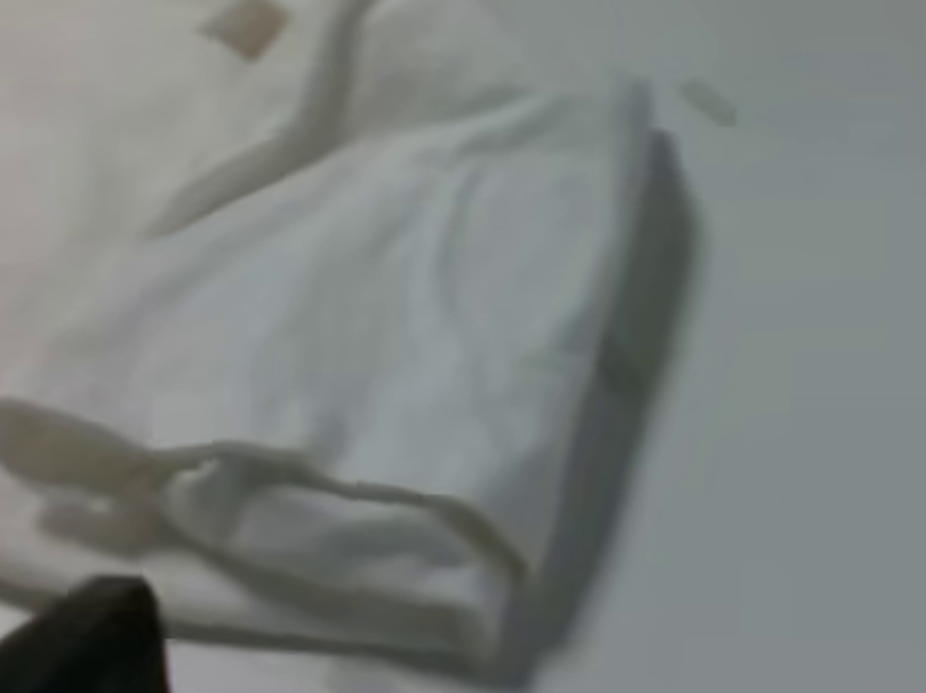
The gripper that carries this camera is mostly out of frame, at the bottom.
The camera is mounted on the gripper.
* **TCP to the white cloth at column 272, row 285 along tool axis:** 27.4 centimetres
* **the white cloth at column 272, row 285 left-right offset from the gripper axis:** left 11.1 centimetres
